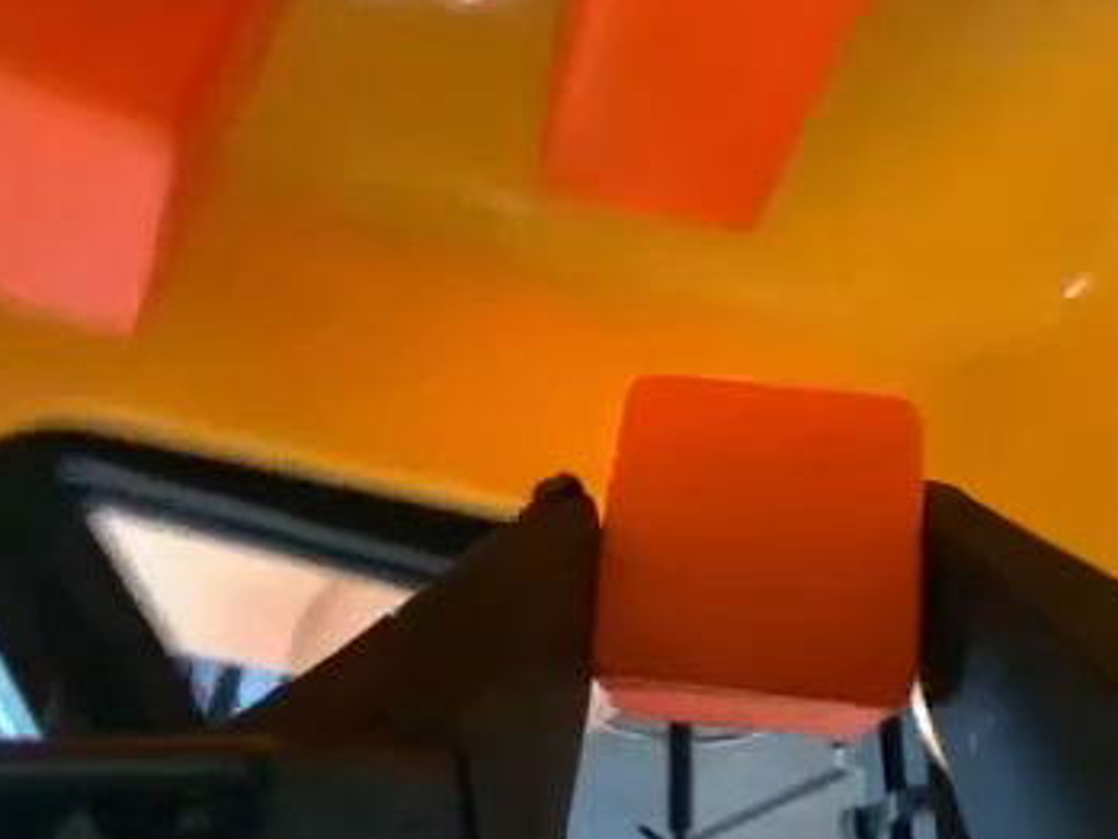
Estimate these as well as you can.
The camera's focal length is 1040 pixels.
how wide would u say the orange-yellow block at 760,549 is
0.028 m
